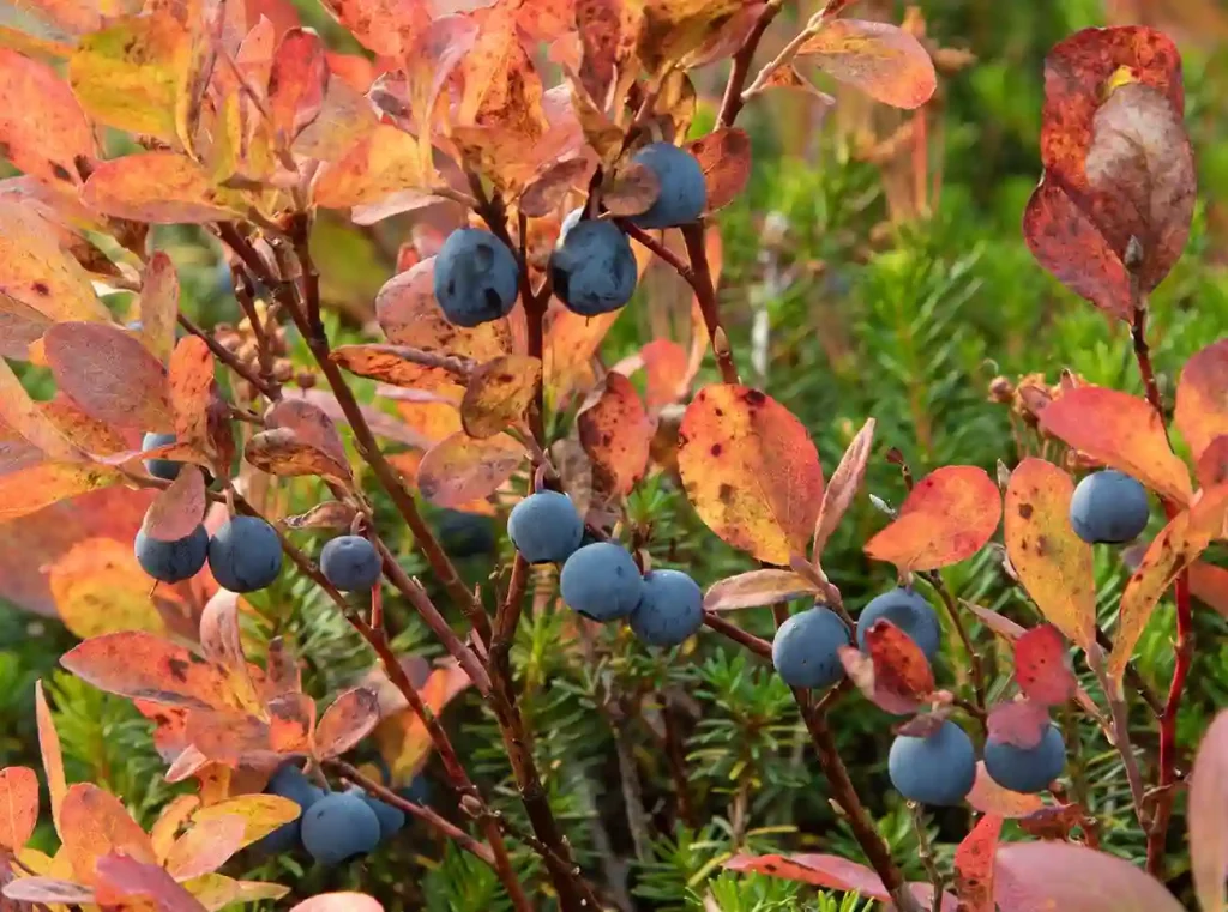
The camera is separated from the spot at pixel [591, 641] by 27.5 centimetres.
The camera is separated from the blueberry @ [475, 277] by 19.9 centimetres.
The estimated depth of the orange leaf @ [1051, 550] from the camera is 19.5 centimetres.
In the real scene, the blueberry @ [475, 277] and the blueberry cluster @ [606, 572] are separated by 3.4 centimetres, point to point.
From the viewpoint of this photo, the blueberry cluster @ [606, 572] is 21.1 centimetres away.
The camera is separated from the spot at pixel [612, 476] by 22.3 centimetres.
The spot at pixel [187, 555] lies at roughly 22.1 centimetres from the camera.
